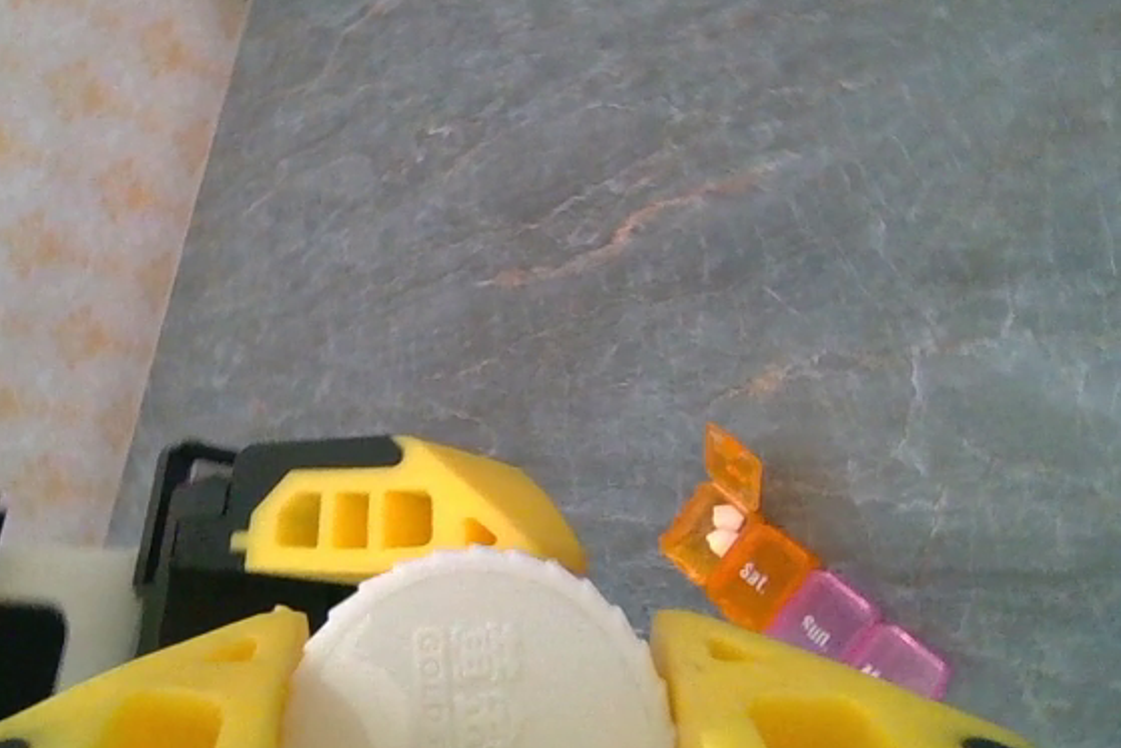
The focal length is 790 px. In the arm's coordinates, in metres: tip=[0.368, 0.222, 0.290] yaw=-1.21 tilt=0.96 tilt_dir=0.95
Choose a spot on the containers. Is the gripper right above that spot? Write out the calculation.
Containers: pixel (805, 592)
Where the gripper would land: (492, 653)
Offset right in the picture ≈ -0.040 m (as if seen from straight overhead; perspective puts the point's pixel right of the landing spot)
Offset up in the picture ≈ 0.007 m
Picture right, in the arm's axes = (cos(yaw), sin(yaw)) = (cos(-1.21), sin(-1.21)) = (0.353, -0.936)
Picture up, in the arm's axes = (-sin(yaw), cos(yaw)) = (0.936, 0.353)
Move = offset right × picture right + offset up × picture up = -0.040 × (0.353, -0.936) + 0.007 × (0.936, 0.353) = (-0.008, 0.040) m
New position = tip + move = (0.368, 0.222) + (-0.008, 0.040) = (0.360, 0.262) m
Distance to move = √((-0.008)² + 0.040²) = 0.041 m
Lined up (within 0.02 m)? 0.041 ≥ 0.02, so no
